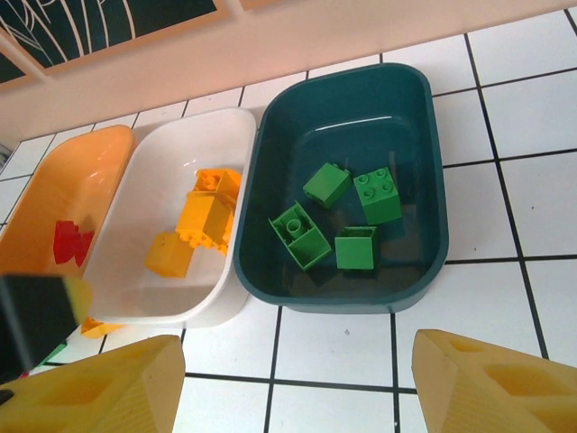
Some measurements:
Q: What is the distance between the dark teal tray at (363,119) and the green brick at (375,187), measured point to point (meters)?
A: 0.123
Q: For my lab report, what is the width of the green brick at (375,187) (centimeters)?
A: 3.1
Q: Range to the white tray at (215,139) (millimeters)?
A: 439
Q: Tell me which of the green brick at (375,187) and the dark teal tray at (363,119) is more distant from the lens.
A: dark teal tray
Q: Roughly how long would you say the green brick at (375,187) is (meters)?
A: 0.047
